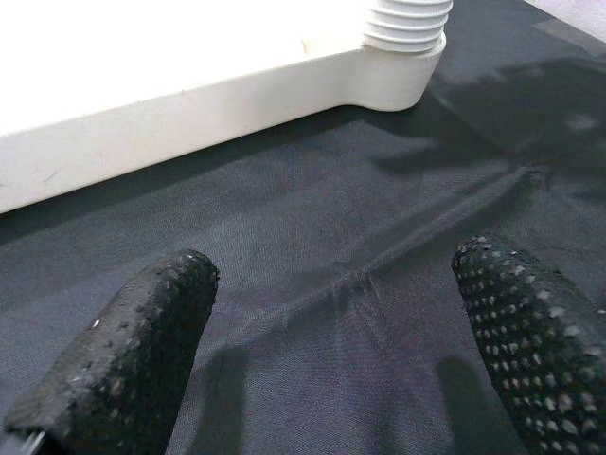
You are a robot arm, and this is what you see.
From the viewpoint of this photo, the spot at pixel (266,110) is 8.1 inches away.
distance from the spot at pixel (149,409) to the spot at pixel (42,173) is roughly 5.6 inches
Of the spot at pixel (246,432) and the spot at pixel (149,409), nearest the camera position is the spot at pixel (149,409).
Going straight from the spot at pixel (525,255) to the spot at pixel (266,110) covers 6.2 inches.
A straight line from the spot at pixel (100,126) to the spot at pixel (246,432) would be 5.3 inches long.
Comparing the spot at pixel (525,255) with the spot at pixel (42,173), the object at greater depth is the spot at pixel (42,173).
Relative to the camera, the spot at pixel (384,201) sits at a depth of 7.6 inches.
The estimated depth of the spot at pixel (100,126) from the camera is 6.5 inches.
